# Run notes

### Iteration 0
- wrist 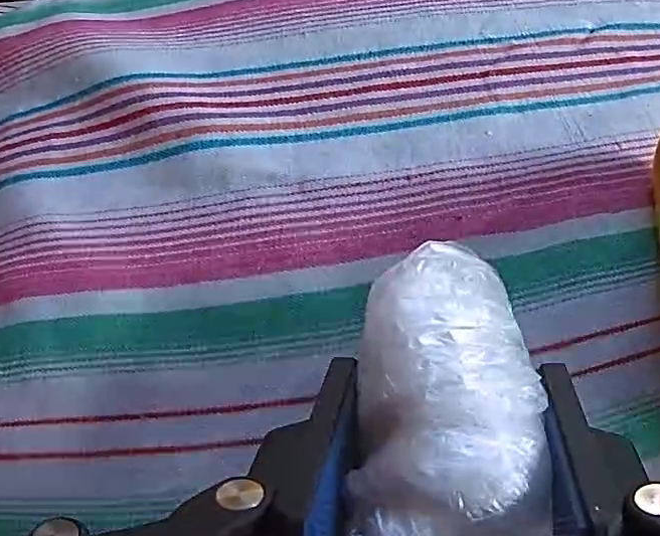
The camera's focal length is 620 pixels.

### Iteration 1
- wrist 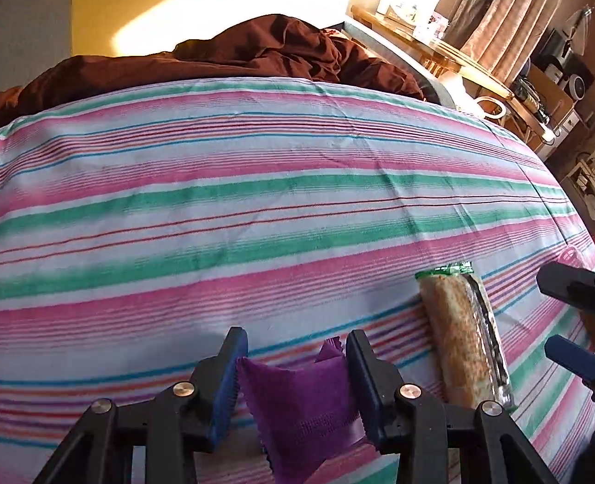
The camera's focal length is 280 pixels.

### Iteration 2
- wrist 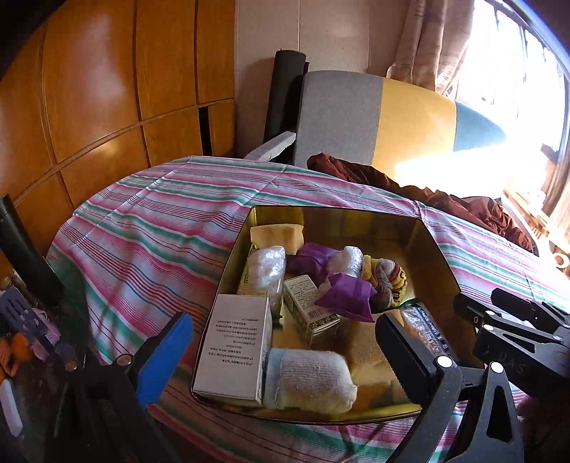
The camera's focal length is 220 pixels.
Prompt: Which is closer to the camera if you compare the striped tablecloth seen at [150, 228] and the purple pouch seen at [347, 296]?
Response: the purple pouch

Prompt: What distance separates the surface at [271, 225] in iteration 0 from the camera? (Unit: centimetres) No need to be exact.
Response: 15 cm from the camera.

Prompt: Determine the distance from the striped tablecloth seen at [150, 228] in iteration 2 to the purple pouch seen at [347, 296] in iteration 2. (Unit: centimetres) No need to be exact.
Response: They're about 37 cm apart.

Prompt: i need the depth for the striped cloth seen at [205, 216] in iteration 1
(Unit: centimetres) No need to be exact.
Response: 15 cm or so.

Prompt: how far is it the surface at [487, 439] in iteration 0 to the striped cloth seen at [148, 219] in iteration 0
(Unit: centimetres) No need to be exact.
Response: Estimated: 11 cm.

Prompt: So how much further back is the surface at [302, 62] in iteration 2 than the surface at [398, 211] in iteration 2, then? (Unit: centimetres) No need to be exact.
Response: My estimate is 43 cm.

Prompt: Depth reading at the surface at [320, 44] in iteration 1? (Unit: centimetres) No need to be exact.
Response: Roughly 41 cm from the viewpoint.

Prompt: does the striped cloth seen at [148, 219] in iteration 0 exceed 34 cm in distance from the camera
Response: no

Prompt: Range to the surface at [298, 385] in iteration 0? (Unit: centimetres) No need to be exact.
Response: Depth: 13 cm.

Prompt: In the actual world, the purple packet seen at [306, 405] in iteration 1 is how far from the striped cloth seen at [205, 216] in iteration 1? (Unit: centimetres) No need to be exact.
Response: 11 cm

